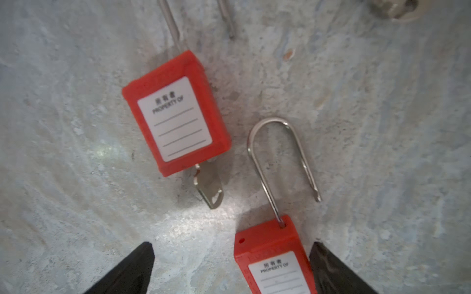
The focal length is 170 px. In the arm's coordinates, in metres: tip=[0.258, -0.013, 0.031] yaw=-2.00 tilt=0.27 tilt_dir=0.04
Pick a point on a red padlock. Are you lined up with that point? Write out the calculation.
Red padlock: pixel (270, 254)
Going straight down, the gripper lands at: (229, 228)
Error right in the picture ~ 0.025 m
Error up in the picture ~ 0.000 m
Picture right, in the arm's axes = (cos(yaw), sin(yaw)) = (cos(-2.00), sin(-2.00)) = (-0.416, -0.909)
Picture up, in the arm's axes = (-sin(yaw), cos(yaw)) = (0.909, -0.416)
Move = error right * picture right + error up * picture up = 0.025 * (-0.416, -0.909) + 0.000 * (0.909, -0.416) = (-0.010, -0.023) m
Target = tip + move = (0.258, -0.013) + (-0.010, -0.023) = (0.248, -0.036) m
Distance to move = sqrt((-0.010)**2 + (-0.023)**2) = 0.025 m
Lined up (within 0.02 m)? 0.025 >= 0.02, so no
